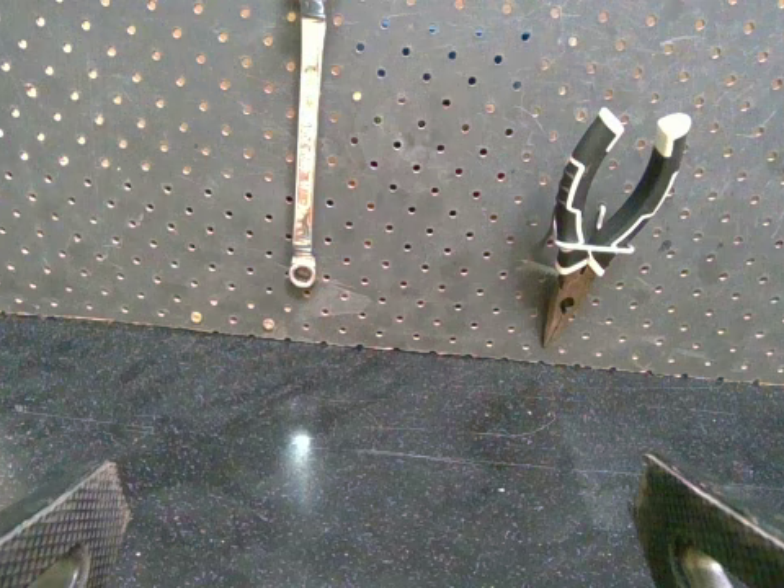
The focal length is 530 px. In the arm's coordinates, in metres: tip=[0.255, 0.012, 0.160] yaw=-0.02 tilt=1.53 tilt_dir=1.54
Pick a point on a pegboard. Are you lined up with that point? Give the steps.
Pegboard: at (77, 124)
Going straight down, the gripper lands: below the picture
Gap right in the picture ≈ -0.195 m
Gap up in the picture ≈ 0.258 m
Picture right, in the arm's axes = (cos(yaw), sin(yaw)) = (cos(-0.02), sin(-0.02)) = (1.000, -0.020)
Picture up, in the arm's axes = (-sin(yaw), cos(yaw)) = (0.020, 1.000)
Move = gap right * picture right + gap up * picture up = -0.195 * (1.000, -0.020) + 0.258 * (0.020, 1.000) = (-0.190, 0.262) m
Target = tip + move = (0.255, 0.012) + (-0.190, 0.262) = (0.065, 0.274) m
Length of the move = sqrt((-0.190)^2 + 0.262^2) = 0.324 m
Lined up (within 0.02 m)? 0.324 >= 0.02, so no
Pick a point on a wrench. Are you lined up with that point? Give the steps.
Wrench: at (309, 51)
Going straight down, the gripper lands: below the picture
Gap right in the picture ≈ -0.052 m
Gap up in the picture ≈ 0.253 m
Picture right, in the arm's axes = (cos(yaw), sin(yaw)) = (cos(-0.02), sin(-0.02)) = (1.000, -0.020)
Picture up, in the arm's axes = (-sin(yaw), cos(yaw)) = (0.020, 1.000)
Move = gap right * picture right + gap up * picture up = -0.052 * (1.000, -0.020) + 0.253 * (0.020, 1.000) = (-0.047, 0.254) m
Target = tip + move = (0.255, 0.012) + (-0.047, 0.254) = (0.208, 0.266) m
Length of the move = sqrt((-0.047)^2 + 0.254^2) = 0.258 m
Lined up (within 0.02 m)? 0.258 >= 0.02, so no
